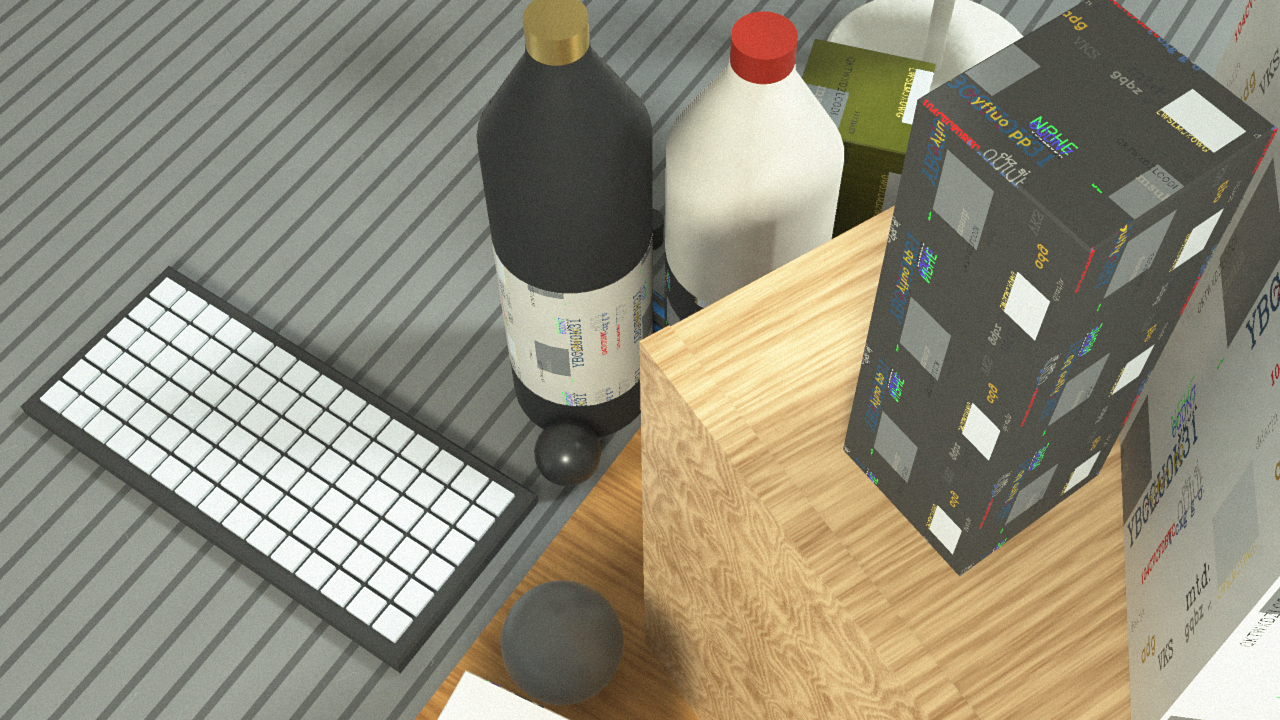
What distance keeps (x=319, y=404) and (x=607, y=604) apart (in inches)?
9.33

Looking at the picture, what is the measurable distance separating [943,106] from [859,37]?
710 mm

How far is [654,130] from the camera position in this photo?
1.05 metres

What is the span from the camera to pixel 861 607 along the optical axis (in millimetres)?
525

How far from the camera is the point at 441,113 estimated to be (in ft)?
3.49

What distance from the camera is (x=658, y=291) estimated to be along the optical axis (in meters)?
0.98

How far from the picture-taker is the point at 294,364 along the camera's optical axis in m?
0.93

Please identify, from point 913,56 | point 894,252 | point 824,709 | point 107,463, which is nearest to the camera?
point 894,252

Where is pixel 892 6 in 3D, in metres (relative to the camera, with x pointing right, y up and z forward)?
(0.186, 0.260, 1.099)

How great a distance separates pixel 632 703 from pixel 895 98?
364 millimetres

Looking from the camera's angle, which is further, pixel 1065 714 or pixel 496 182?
pixel 496 182

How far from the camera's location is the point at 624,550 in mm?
875

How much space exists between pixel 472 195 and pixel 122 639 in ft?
1.21

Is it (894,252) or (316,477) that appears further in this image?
(316,477)

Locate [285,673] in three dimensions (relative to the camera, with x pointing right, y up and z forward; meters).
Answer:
(-0.199, -0.176, 0.838)

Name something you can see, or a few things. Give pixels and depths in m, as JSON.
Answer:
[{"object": "keyboard", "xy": [284, 464], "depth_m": 0.892}, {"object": "bottle", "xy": [570, 223], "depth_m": 0.738}]

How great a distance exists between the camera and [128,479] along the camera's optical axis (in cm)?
89.2

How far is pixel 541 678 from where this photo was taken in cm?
78.0
